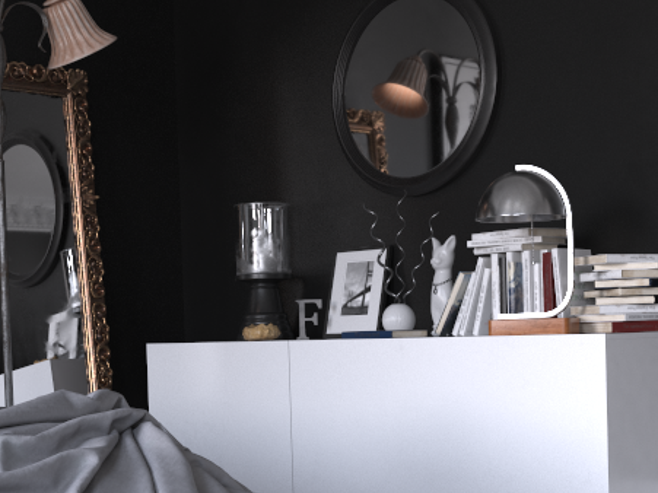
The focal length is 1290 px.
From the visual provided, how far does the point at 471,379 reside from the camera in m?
4.51

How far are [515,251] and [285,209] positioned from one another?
1.45 m

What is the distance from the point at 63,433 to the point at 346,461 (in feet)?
6.56

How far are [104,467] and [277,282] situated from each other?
2.93 m

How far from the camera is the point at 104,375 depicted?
6.07m

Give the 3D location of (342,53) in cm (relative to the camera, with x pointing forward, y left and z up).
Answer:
(583, -6, 85)

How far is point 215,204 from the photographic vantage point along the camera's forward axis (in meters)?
6.51

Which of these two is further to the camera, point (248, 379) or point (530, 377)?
point (248, 379)

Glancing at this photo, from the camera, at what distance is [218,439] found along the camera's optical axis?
17.9 ft

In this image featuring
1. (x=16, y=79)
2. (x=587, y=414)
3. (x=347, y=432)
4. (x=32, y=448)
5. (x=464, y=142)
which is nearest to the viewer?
(x=32, y=448)

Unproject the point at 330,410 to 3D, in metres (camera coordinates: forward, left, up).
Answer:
(4.99, -0.01, -0.64)

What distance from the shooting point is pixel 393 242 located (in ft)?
18.6

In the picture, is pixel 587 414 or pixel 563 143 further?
pixel 563 143

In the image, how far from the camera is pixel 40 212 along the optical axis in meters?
6.00

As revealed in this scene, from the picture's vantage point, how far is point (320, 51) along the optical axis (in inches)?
237

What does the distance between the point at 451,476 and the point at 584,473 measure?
562 millimetres

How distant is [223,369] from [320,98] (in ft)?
4.53

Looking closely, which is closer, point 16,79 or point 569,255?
point 569,255

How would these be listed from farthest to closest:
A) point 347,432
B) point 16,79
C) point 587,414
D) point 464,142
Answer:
1. point 16,79
2. point 464,142
3. point 347,432
4. point 587,414

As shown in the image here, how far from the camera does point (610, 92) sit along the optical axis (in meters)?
4.92

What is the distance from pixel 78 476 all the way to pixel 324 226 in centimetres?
313

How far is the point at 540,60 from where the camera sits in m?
5.15

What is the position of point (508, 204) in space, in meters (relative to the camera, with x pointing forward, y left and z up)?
(4.39, -0.60, 0.14)
